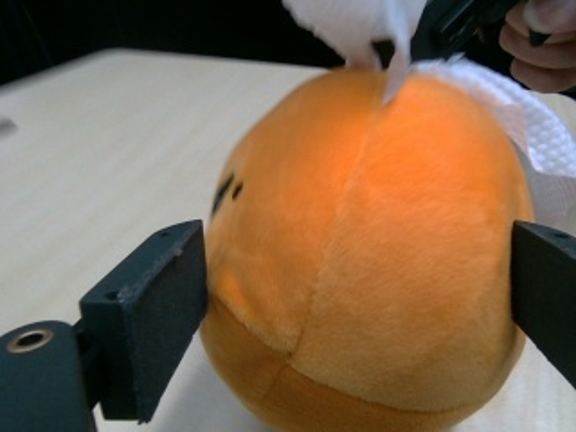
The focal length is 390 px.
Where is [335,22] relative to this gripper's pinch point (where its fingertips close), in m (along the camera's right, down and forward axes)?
(-0.005, -0.066, 0.004)

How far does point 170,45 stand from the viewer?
1.340 meters

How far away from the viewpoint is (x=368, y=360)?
0.088m

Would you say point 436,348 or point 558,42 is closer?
point 436,348

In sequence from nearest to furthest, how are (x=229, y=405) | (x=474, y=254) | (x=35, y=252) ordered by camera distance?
1. (x=474, y=254)
2. (x=229, y=405)
3. (x=35, y=252)

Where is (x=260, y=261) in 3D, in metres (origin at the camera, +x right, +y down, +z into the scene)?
(-0.007, 0.011, 0.097)

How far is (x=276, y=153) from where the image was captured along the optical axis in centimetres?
10.3

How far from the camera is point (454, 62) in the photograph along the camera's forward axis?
0.138m

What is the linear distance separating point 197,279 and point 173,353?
0.017 m

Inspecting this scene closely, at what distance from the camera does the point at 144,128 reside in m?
0.365

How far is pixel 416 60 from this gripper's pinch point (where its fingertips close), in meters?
0.070

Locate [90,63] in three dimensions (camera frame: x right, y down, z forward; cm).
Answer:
(-25.9, -20.1, 53.8)

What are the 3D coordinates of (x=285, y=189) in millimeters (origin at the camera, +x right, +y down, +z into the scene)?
(0, -7, 100)

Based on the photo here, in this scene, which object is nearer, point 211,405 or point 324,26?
point 324,26

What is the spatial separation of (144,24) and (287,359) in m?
1.496

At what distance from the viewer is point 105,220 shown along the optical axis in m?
0.260

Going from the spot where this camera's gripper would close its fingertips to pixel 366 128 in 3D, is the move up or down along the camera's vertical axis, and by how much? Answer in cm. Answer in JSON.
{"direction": "up", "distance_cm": 3.0}

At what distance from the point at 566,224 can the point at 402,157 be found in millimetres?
194

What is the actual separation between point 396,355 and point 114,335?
5.8 centimetres

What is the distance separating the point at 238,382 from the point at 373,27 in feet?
0.344

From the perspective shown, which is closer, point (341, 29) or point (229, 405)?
point (341, 29)

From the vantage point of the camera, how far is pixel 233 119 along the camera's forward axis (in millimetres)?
368

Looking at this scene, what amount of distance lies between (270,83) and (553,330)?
408 mm

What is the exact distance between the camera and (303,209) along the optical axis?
9.4 cm

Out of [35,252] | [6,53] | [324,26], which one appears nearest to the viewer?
[324,26]

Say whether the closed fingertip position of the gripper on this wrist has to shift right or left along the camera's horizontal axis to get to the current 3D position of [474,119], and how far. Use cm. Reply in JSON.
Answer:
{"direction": "right", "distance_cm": 3.4}

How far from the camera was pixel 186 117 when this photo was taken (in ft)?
1.243
